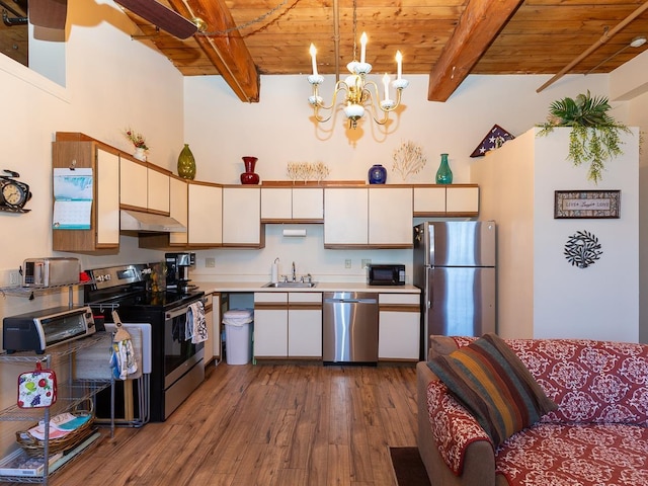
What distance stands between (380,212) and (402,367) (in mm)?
1777

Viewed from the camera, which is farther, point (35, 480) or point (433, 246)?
point (433, 246)

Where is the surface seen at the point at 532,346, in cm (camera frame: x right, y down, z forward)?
(123, 61, 209)

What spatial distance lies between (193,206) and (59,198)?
1646 millimetres

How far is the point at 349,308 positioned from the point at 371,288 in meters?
0.36

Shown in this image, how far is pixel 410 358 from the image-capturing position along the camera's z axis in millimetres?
3926

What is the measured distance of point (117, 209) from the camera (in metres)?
2.68

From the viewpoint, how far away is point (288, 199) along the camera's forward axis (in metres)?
4.19

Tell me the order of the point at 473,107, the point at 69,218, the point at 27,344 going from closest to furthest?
the point at 27,344
the point at 69,218
the point at 473,107

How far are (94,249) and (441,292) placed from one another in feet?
10.1

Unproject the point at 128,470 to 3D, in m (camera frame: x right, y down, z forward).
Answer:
(-1.20, 1.39, 2.17)

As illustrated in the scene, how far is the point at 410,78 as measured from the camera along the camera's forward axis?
14.6 ft

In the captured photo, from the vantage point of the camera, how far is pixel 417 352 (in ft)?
12.8

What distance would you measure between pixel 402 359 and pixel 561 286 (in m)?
1.75

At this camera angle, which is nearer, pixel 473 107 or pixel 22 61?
pixel 22 61

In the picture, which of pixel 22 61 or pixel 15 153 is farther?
pixel 22 61

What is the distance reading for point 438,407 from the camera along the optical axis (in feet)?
5.65

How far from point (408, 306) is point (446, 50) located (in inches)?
108

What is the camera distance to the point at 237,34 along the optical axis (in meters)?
3.40

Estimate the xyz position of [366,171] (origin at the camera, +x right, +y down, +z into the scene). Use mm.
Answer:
(533, -906, 4504)

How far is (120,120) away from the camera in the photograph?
10.7 ft

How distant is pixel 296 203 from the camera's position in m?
4.19

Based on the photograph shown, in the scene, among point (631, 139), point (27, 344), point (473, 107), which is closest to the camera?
point (27, 344)
